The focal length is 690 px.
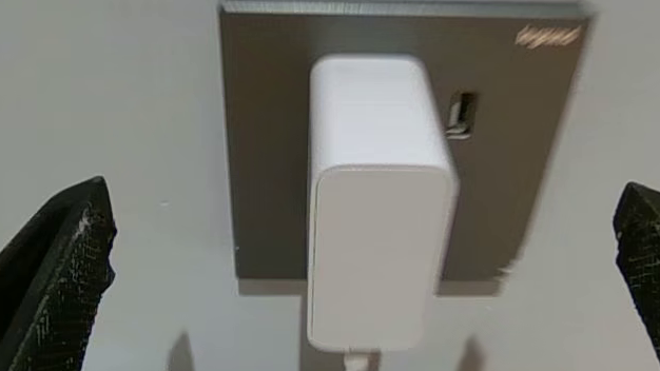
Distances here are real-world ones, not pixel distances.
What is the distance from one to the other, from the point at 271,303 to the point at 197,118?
0.076m

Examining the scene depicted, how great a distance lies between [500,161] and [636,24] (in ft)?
0.160

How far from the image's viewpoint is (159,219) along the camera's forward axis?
0.208 metres

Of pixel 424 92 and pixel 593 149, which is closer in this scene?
pixel 424 92

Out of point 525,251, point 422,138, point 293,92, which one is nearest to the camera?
point 422,138

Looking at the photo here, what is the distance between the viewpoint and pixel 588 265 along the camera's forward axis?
0.233m

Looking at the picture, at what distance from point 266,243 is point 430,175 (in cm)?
8.8

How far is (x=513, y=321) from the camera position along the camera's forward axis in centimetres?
24.8

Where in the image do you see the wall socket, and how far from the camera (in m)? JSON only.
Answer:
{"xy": [265, 148], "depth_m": 0.191}

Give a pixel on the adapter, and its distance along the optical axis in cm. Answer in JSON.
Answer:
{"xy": [380, 199], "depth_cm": 14.2}

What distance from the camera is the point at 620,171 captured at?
0.210m

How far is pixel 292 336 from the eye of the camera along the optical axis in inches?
9.62

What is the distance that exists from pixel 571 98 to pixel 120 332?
167mm

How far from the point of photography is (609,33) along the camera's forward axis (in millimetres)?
183

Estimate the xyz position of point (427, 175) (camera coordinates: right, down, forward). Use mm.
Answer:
(20, -2, 139)

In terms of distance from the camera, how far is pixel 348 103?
0.154 metres

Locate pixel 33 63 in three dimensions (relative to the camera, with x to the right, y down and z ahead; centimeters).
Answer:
(-7.7, -3.1, 17.6)

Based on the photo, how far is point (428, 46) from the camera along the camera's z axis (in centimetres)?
17.2

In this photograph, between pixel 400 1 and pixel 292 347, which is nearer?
pixel 400 1
